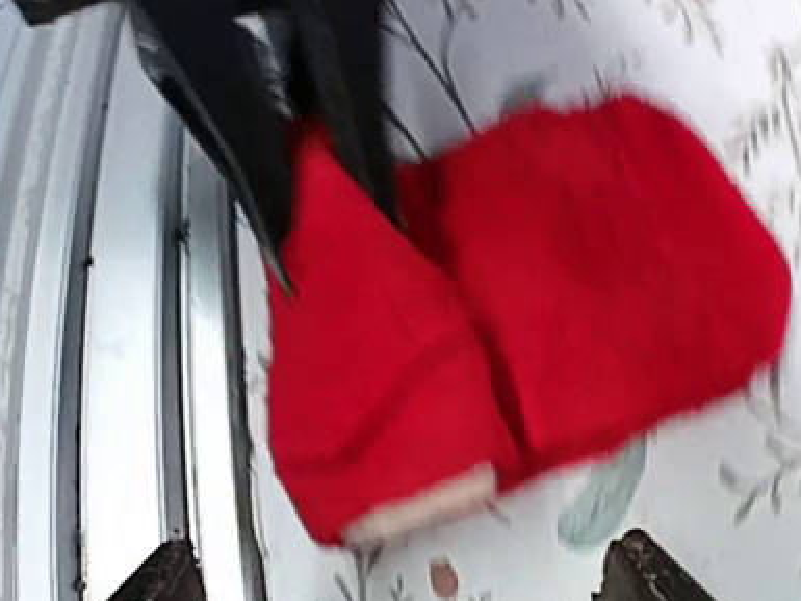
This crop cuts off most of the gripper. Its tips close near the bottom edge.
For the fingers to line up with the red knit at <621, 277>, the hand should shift 2 inches to the right.
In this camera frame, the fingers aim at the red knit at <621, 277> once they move up.
